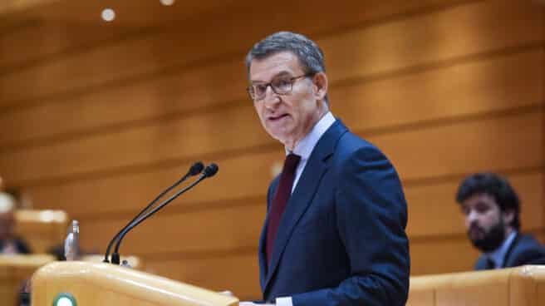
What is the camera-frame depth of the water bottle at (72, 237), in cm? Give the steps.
Opposite edges: (72, 220), (72, 260)
True span parallel to the image plane ≈ 8.8 cm
Apparent span = 260 − 220 = 40 px
Focal length ≈ 2670 px
Depth = focal length × true span / apparent span = 2670 × 8.8 / 40 = 587.4 cm
